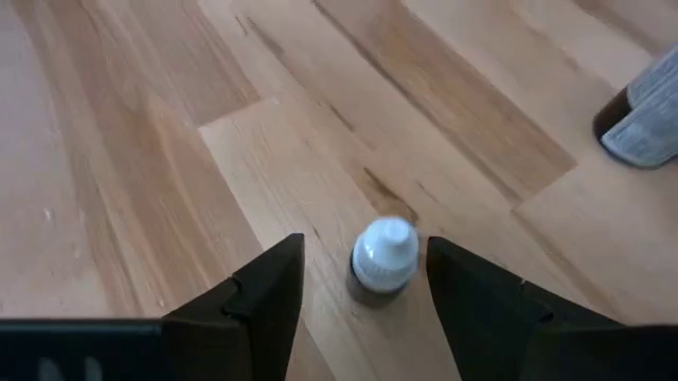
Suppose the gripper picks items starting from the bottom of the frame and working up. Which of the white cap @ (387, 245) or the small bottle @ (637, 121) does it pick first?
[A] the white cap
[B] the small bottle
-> A
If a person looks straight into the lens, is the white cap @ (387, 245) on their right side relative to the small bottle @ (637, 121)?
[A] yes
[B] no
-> A
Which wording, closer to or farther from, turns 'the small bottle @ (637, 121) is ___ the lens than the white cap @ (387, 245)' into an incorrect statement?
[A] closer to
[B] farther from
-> A
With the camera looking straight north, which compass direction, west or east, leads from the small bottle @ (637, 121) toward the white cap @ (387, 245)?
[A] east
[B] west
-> B
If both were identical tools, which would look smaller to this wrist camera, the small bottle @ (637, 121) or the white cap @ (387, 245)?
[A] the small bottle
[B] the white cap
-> A
